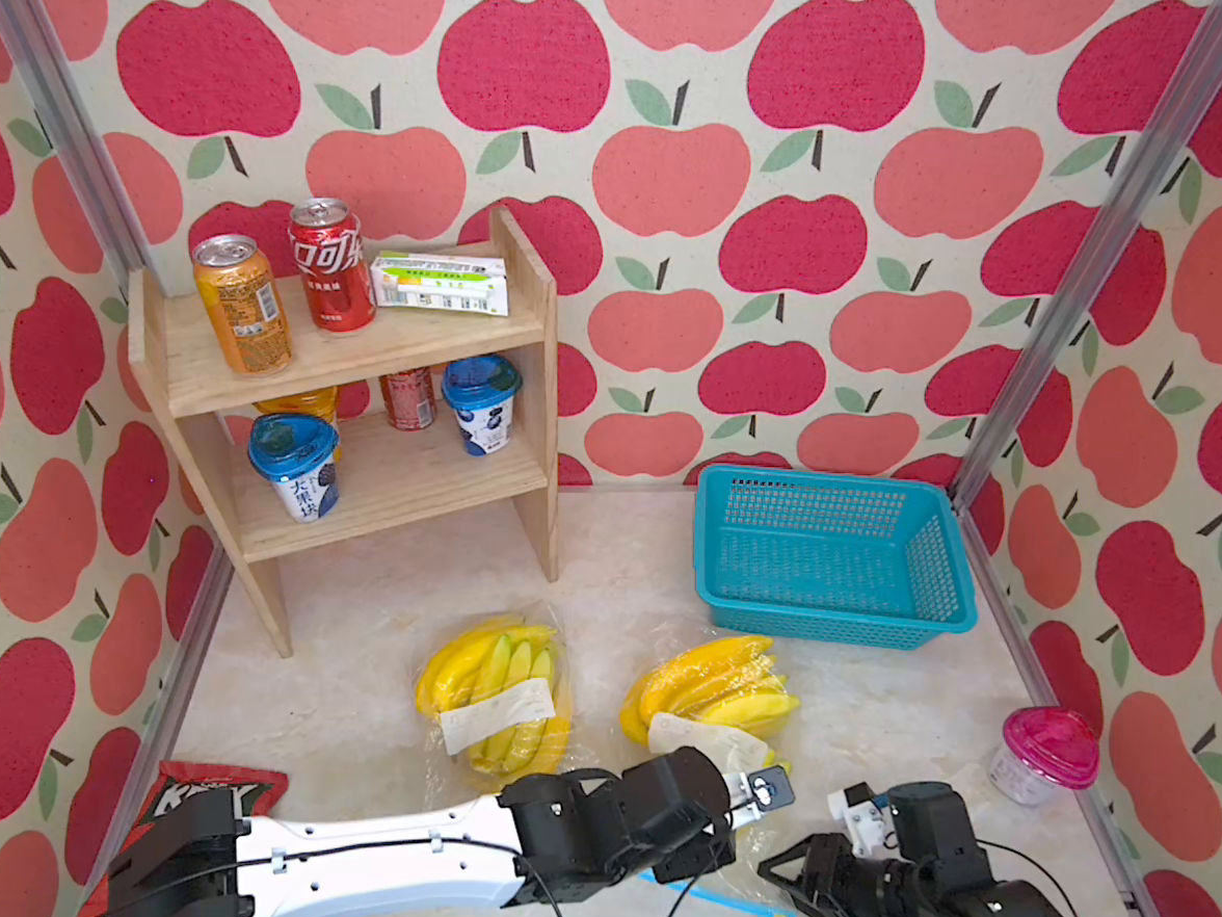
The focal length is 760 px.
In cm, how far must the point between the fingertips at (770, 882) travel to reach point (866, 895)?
12.3
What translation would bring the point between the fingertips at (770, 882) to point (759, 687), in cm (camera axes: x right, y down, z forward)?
0.9, -19.6, 7.9
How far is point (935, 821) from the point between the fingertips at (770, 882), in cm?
22.1
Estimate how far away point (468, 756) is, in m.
0.900
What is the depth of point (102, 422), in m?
0.912
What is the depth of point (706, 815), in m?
0.536
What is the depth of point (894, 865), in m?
0.722
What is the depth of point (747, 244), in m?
0.972
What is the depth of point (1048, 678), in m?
1.071
